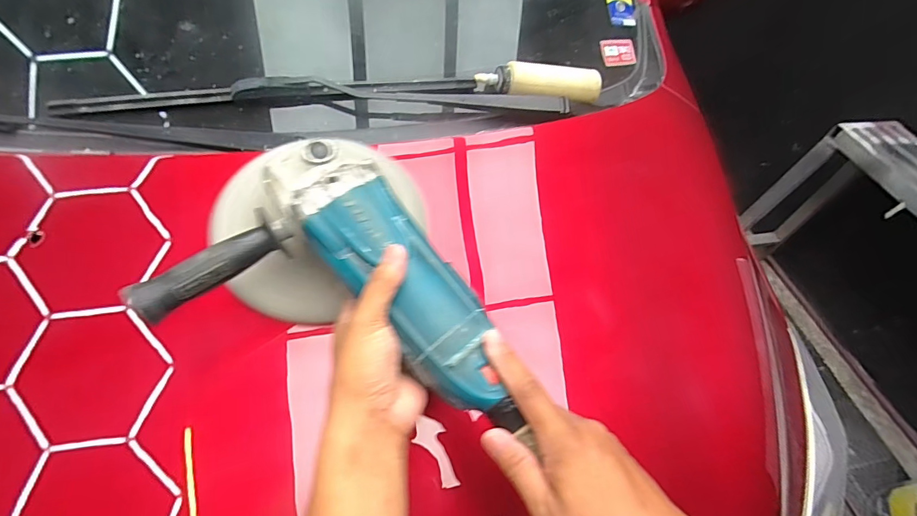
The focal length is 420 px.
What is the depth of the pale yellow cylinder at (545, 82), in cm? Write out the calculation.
Edge pixels: (473, 75), (602, 88)
Physical size: about 19.6 cm
Size in the image = sqrt((602 - 473)^2 + (88 - 75)^2) = 130 px
Depth = focal length * physical size / size in the image = 420 * 19.6 / 130 = 63.3 cm
